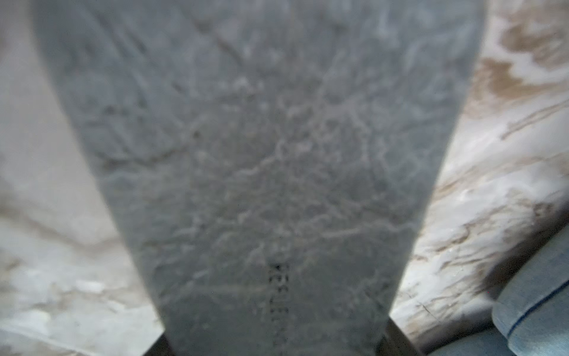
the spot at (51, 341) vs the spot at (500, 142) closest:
spot at (500, 142)
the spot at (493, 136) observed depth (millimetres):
73
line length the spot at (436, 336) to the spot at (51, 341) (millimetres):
220
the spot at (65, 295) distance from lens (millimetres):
86
